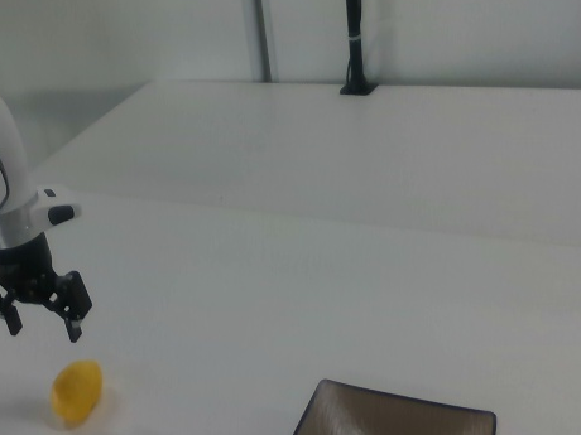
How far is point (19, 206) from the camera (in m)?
0.890
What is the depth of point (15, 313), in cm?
104.4
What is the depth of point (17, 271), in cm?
93.5
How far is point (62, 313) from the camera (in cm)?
98.5
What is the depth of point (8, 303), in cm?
100.0
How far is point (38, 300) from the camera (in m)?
0.978
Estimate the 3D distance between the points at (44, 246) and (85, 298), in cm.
8.6
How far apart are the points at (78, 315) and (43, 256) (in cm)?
9.0
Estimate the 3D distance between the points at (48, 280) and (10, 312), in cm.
10.5
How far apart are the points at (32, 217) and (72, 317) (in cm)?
15.5
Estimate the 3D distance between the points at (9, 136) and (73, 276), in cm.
20.1
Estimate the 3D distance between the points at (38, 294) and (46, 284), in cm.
1.7
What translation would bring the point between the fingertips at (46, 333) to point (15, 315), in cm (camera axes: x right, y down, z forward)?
-4.3, -2.3, 0.7
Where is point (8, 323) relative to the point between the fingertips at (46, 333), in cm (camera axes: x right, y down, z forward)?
-5.0, -1.4, -0.5
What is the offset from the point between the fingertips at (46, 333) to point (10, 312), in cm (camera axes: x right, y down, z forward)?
-4.7, -3.0, -0.5
